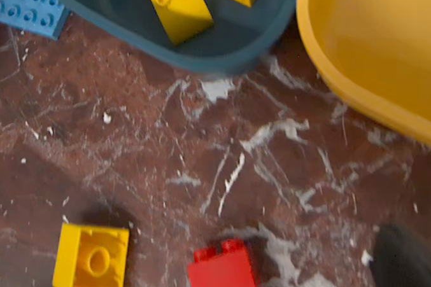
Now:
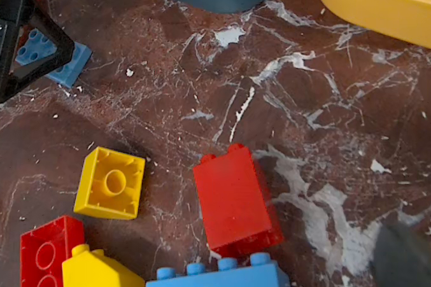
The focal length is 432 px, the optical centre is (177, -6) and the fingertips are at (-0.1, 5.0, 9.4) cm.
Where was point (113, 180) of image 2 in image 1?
[98, 259]
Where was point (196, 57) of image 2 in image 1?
[181, 110]
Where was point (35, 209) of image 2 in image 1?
[7, 269]
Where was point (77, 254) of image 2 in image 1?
out of view
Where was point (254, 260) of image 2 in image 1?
out of view
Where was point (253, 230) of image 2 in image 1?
out of view
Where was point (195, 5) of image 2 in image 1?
[184, 67]
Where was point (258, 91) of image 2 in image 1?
[249, 160]
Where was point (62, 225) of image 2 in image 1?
out of view
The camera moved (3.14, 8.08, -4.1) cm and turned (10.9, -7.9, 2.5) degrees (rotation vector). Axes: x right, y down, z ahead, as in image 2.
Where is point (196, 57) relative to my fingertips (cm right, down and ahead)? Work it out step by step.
In image 1: (181, 110)
Lens distortion: small
With the camera's turn undone = (181, 110) rotated by (-10.9, 7.9, -2.5) degrees = (251, 205)
Disparity in y = 205 − 57 = 148 px
Pixels from centre = 205 − (-6) = 211 px
Depth = (focal length × move down − pixels from centre × move ahead) / disparity = (432 × 8.08 − 211 × (-4.1)) / 148 = (3490.56 − (-865.1)) / 148 = 4355.66 / 148 = 29.4 cm
Right of the camera ≈ 1.3 cm
Down from the camera ≈ 4.0 cm
From the fingertips = (right, down, depth) − fingertips = (1.3, 4.0, 29.4) − (-0.1, 5.0, 9.4) = (1.4, -1.0, 20.0) cm
Between the fingers? no
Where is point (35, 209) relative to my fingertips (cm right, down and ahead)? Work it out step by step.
In image 1: (7, 269)
Lens distortion: small
With the camera's turn undone = (7, 269) rotated by (-10.9, 7.9, -2.5) degrees = (67, 392)
Disparity in y = 392 − 209 = 183 px
Pixels from centre = 392 − (-6) = 398 px
Depth = (focal length × move down − pixels from centre × move ahead) / disparity = (432 × 8.08 − 398 × (-4.1)) / 183 = (3490.56 − (-1631.8)) / 183 = 5122.36 / 183 = 28.0 cm
Right of the camera ≈ -9.1 cm
Down from the camera ≈ 13.0 cm
From the fingertips = (right, down, depth) − fingertips = (-9.1, 13.0, 28.0) − (-0.1, 5.0, 9.4) = (-9.0, 8.0, 18.6) cm
Between the fingers? no
